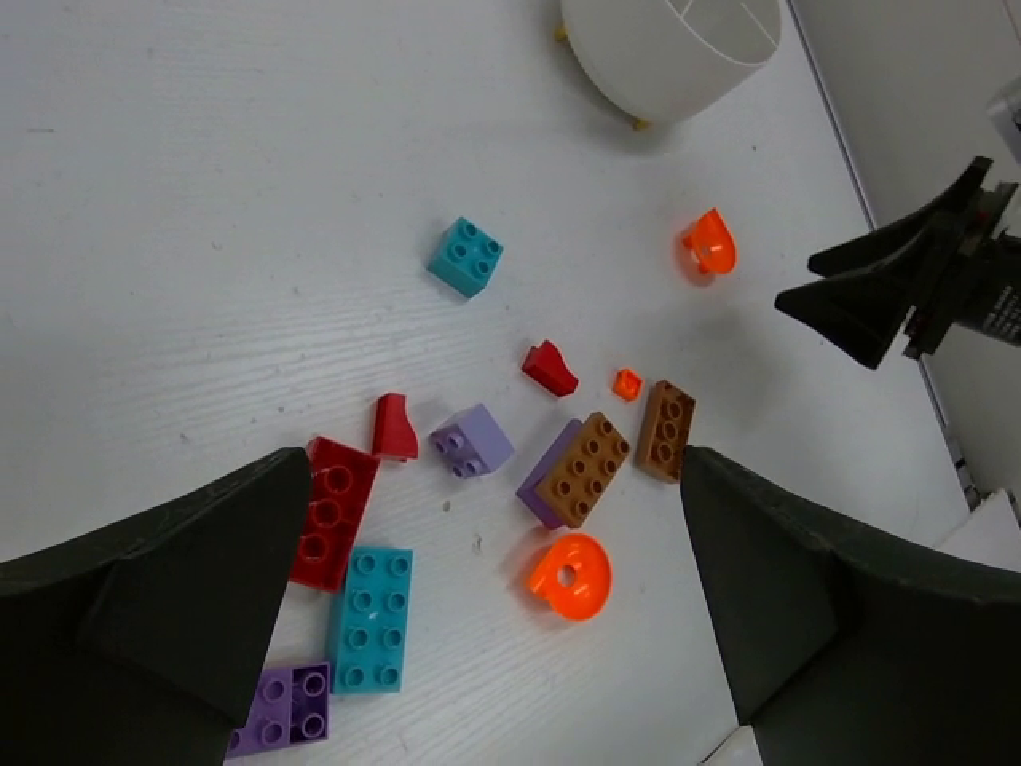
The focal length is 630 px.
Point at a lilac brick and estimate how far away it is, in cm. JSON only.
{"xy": [473, 446], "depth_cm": 31.6}
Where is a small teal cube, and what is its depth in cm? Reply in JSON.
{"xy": [466, 259], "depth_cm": 35.2}
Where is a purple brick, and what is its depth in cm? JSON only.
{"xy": [562, 442], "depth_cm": 37.2}
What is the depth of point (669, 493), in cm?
42.3
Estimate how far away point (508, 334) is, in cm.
38.1
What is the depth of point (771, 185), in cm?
57.4
